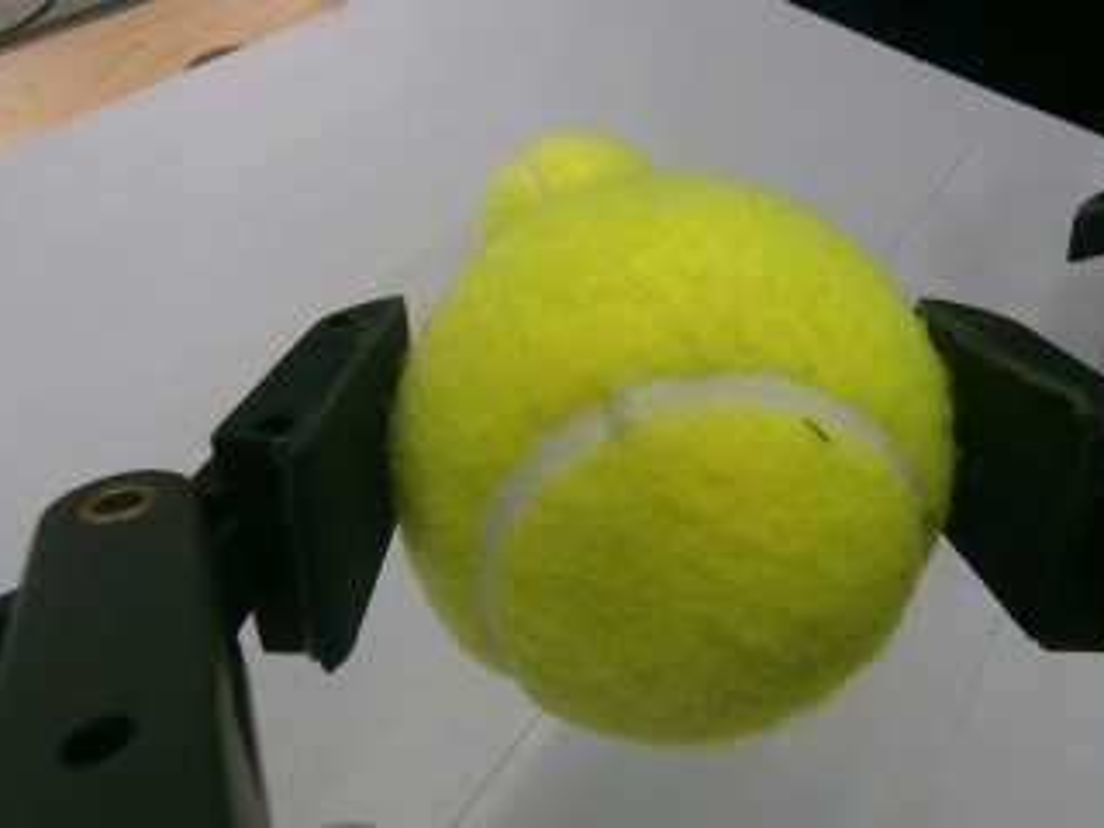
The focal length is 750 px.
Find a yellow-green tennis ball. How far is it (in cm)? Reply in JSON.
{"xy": [570, 160], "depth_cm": 22.2}
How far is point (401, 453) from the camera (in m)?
0.093
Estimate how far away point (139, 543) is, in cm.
6.7
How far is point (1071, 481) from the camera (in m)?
0.079
